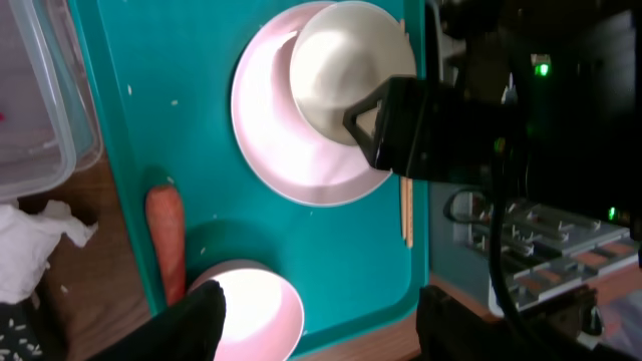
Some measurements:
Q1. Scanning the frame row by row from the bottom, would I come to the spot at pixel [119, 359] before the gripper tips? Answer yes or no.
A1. Yes

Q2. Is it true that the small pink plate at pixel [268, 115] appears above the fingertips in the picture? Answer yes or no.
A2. Yes

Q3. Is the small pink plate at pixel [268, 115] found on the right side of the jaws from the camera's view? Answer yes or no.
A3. No

